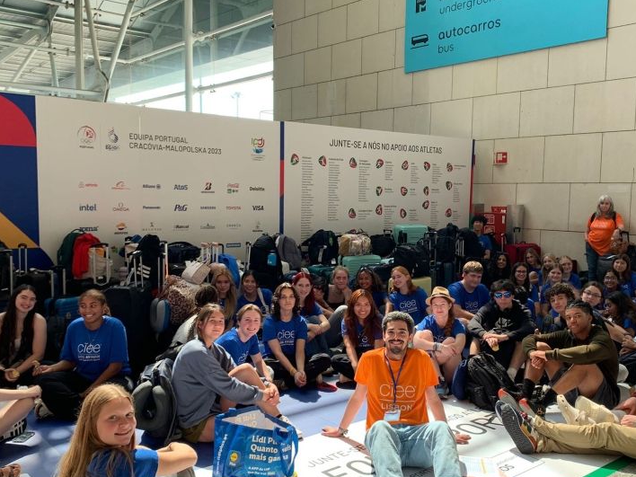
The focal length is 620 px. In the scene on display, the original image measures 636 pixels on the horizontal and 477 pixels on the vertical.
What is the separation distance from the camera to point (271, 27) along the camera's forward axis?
56.1 ft

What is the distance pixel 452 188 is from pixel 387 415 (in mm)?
8647

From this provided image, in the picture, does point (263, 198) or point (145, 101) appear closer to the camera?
point (263, 198)

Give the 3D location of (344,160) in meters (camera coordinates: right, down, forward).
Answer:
(0.44, -1.30, 10.41)

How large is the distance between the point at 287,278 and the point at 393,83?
6.84m

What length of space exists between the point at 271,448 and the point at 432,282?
6.75m

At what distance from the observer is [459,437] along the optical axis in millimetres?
4500

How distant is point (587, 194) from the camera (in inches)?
416

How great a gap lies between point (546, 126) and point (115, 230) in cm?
752

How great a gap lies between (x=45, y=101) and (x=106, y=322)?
11.7 ft

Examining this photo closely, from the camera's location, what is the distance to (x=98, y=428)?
7.46ft

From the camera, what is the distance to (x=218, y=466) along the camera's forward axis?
3594mm

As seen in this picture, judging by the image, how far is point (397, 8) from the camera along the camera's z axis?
13.2 meters

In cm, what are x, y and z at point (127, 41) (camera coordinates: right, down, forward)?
(-671, -691, 2235)

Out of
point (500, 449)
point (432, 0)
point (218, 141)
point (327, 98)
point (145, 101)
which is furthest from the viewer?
point (145, 101)

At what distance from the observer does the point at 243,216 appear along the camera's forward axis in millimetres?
9215

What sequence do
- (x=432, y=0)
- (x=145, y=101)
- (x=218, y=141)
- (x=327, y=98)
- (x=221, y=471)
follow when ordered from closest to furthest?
1. (x=221, y=471)
2. (x=218, y=141)
3. (x=432, y=0)
4. (x=327, y=98)
5. (x=145, y=101)

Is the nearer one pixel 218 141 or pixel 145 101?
pixel 218 141

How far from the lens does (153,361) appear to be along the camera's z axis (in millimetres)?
6086

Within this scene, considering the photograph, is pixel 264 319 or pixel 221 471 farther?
pixel 264 319

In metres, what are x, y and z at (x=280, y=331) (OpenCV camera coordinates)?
(-0.36, 0.89, 5.91)

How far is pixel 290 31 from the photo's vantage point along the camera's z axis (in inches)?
610

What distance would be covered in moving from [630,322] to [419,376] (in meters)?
3.50
